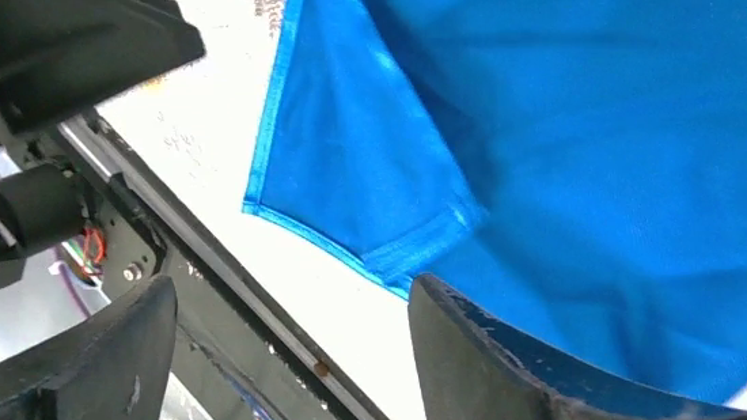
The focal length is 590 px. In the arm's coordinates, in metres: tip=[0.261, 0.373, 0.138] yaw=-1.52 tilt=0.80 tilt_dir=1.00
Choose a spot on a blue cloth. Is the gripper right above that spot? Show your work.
Blue cloth: at (562, 123)
Going straight down, the gripper lands at: (497, 149)
Gap right in the picture: about 0.024 m
Gap up in the picture: about 0.016 m
Picture right, in the arm's axes = (cos(yaw), sin(yaw)) = (cos(-1.52), sin(-1.52)) = (0.051, -0.999)
Picture up, in the arm's axes = (-sin(yaw), cos(yaw)) = (0.999, 0.051)
Move = gap right * picture right + gap up * picture up = 0.024 * (0.051, -0.999) + 0.016 * (0.999, 0.051) = (0.017, -0.023) m
Target = tip + move = (0.261, 0.373) + (0.017, -0.023) = (0.278, 0.350) m
Length of the move = sqrt(0.017^2 + (-0.023)^2) = 0.029 m
Lined up (within 0.02 m)? 0.029 >= 0.02, so no
